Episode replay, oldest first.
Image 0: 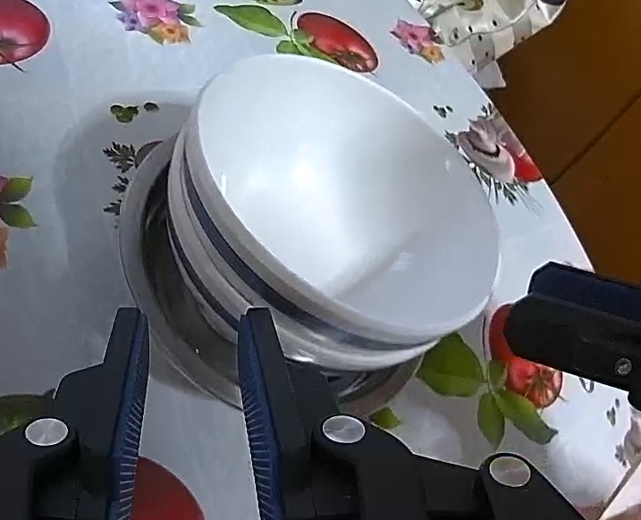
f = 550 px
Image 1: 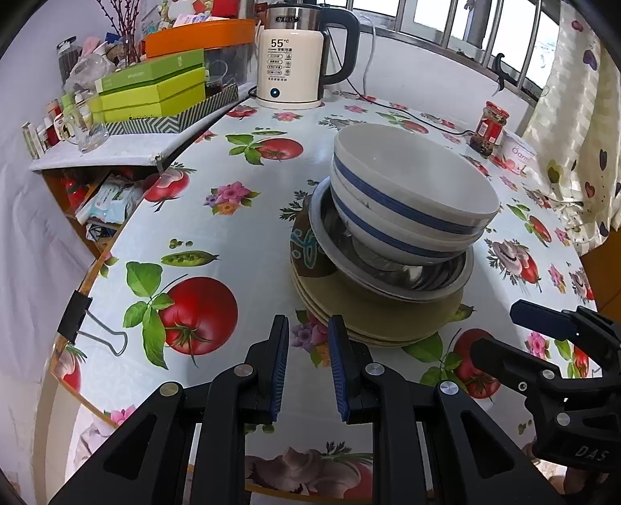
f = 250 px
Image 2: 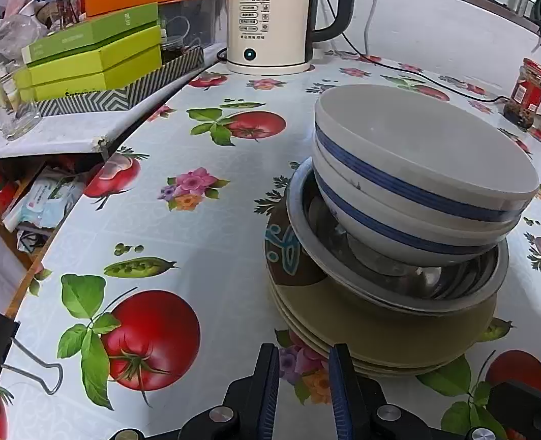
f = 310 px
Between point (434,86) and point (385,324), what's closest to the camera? point (385,324)
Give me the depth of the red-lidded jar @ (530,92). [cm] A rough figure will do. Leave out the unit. 39
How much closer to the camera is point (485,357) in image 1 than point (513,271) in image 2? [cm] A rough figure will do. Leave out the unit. 11
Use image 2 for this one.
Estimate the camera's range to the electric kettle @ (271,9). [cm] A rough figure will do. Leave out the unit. 40
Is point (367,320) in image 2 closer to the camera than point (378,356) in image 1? Yes
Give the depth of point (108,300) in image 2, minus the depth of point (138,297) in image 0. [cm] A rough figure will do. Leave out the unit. 3
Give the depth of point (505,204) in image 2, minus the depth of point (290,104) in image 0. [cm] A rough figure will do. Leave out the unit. -10
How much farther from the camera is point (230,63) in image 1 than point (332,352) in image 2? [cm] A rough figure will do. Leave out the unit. 38
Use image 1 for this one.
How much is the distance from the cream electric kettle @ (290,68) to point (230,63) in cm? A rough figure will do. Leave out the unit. 26
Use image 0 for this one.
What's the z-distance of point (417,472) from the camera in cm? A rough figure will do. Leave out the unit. 8
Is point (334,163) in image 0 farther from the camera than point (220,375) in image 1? Yes
